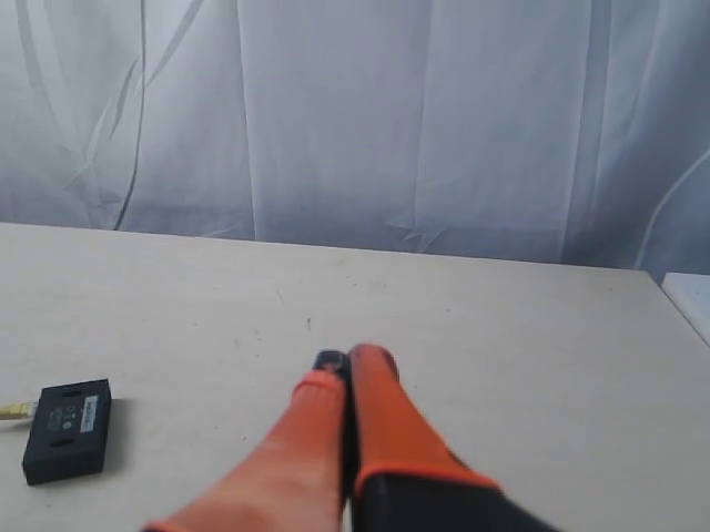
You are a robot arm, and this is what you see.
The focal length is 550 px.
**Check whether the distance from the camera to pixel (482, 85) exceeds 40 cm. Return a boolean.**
True

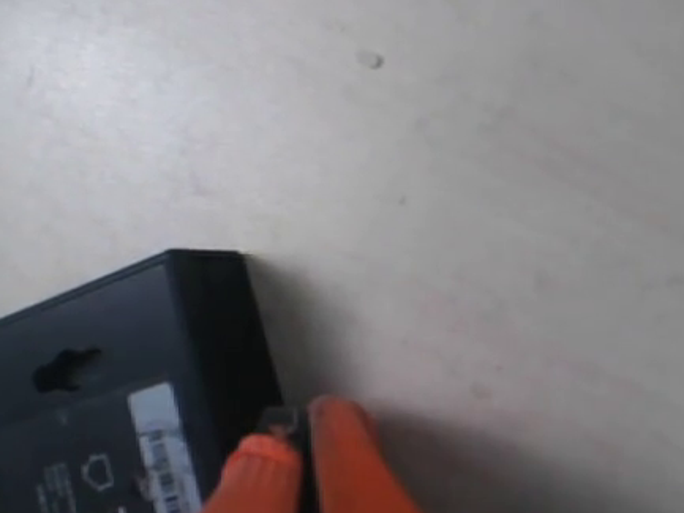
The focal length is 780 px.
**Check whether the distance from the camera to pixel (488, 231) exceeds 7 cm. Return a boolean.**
True

